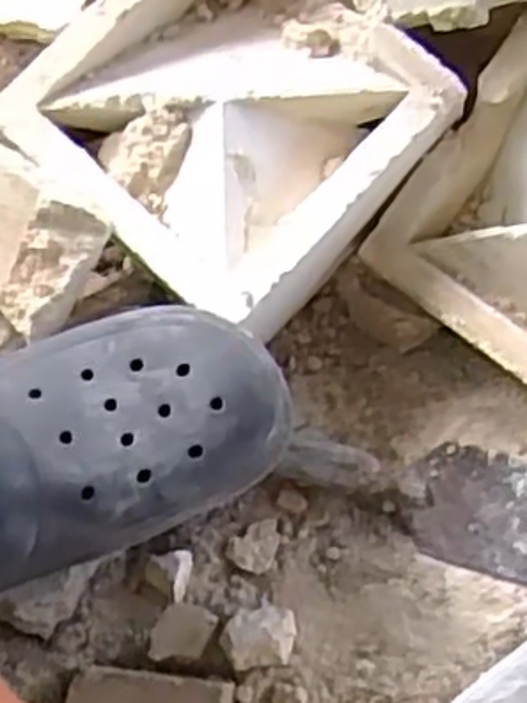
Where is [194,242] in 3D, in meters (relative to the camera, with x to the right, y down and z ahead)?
(-0.040, -0.063, 0.596)

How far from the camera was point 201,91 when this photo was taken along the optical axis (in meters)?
0.613

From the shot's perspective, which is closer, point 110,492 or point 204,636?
point 110,492

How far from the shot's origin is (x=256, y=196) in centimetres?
59.4

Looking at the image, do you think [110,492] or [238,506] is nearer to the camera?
[110,492]

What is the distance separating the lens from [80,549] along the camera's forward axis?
50.8 cm

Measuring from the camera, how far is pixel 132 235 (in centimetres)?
58.9

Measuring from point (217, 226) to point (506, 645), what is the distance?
285 mm

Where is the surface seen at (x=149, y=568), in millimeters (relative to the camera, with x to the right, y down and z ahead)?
(-64, 122, 597)

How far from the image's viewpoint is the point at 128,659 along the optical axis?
0.591 m

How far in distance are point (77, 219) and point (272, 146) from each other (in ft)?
0.401

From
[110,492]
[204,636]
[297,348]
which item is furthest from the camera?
[297,348]

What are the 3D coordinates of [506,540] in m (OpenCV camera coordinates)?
(0.139, 0.108, 0.595)

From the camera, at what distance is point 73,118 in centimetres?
60.6

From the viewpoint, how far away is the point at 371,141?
584 mm

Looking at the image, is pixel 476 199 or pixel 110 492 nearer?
pixel 110 492

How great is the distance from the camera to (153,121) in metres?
0.600

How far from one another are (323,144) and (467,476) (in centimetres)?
21.7

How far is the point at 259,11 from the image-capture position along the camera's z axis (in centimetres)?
65.9

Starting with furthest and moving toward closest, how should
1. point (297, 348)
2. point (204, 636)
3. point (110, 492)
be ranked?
point (297, 348) → point (204, 636) → point (110, 492)

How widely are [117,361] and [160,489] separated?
68 millimetres

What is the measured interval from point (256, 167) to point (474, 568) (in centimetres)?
26.1

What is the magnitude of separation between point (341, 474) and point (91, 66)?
0.283 m
